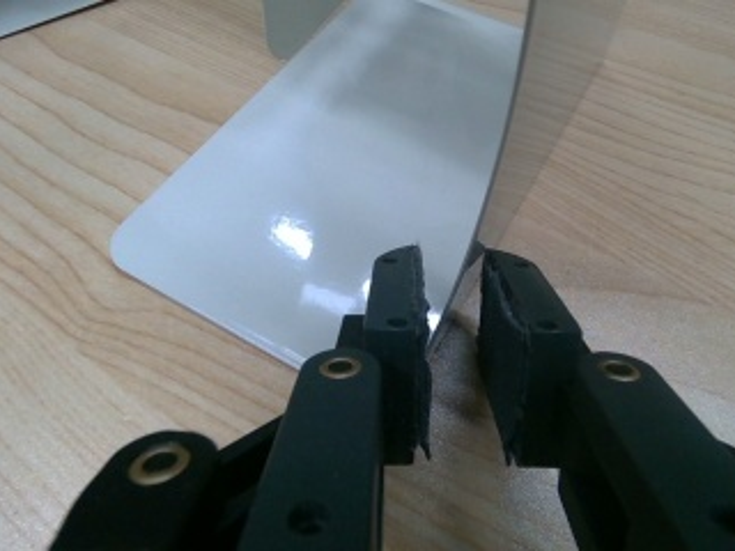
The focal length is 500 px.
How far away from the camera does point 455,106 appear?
150mm

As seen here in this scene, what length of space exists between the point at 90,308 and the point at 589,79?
152mm

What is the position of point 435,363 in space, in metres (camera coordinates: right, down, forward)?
(0.015, 0.019, 0.107)

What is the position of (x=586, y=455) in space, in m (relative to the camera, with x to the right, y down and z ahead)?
(0.029, 0.024, 0.064)

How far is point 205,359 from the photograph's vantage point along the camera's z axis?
11.4 centimetres

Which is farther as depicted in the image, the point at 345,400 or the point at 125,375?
the point at 125,375

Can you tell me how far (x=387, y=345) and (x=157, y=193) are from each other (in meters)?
0.095

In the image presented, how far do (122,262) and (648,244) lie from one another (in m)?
0.132

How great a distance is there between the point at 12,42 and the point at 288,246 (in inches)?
5.25

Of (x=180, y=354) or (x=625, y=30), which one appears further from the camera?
(x=625, y=30)

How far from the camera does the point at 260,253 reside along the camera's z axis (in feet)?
0.418

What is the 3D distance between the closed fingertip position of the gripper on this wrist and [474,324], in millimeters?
11

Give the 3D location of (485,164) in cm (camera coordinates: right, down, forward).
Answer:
(3.3, -3.1, 13.8)

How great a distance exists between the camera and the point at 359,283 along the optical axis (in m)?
0.121

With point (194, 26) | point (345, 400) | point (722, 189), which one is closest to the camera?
point (345, 400)

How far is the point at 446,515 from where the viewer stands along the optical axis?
94 millimetres

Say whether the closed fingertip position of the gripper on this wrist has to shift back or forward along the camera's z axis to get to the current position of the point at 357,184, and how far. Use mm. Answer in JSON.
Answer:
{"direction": "forward", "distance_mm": 26}

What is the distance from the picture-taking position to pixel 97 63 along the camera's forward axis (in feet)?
0.561

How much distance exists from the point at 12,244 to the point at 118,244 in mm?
27

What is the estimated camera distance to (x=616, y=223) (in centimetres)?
12.5

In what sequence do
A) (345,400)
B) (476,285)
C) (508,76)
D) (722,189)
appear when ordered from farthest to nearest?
(508,76), (722,189), (476,285), (345,400)

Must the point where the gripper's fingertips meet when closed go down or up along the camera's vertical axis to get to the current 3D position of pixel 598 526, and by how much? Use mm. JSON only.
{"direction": "down", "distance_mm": 25}

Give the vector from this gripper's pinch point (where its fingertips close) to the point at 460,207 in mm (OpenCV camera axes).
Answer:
(6, -24, 20)

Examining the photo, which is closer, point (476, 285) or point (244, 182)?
point (476, 285)

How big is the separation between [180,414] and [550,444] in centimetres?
7.5

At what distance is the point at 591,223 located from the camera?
12.6 centimetres

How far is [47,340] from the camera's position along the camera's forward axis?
11.9 cm
